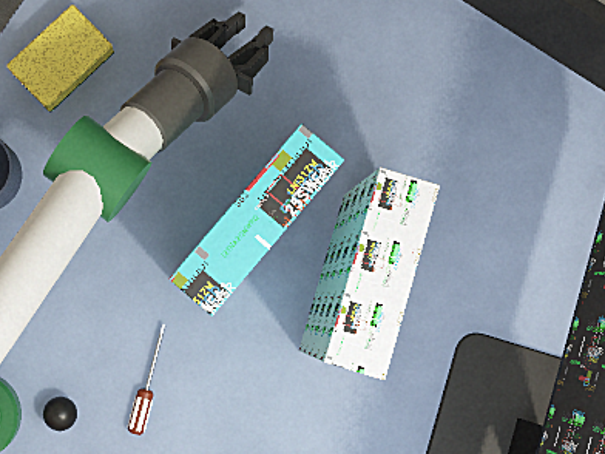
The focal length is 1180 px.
Is the spot at pixel <531, 406> or is the box located at <369, 272> the farther one from the camera? Answer: the spot at pixel <531, 406>
Next: the spot at pixel <528, 423> or the spot at pixel <48, 198>, which is closer to the camera? Answer: the spot at pixel <48, 198>
What's the depth to the spot at pixel <490, 349> (metres)? Answer: approximately 1.42 m
I'm checking: the spot at pixel <539, 371> further than 0.6 m from the camera? Answer yes or no. Answer: yes
What's the camera's distance to the spot at pixel <40, 96> (metres)? Answer: approximately 1.36 m
How distant is the box located at <369, 272> from the spot at pixel <48, 198> (metres)? Answer: approximately 0.32 m
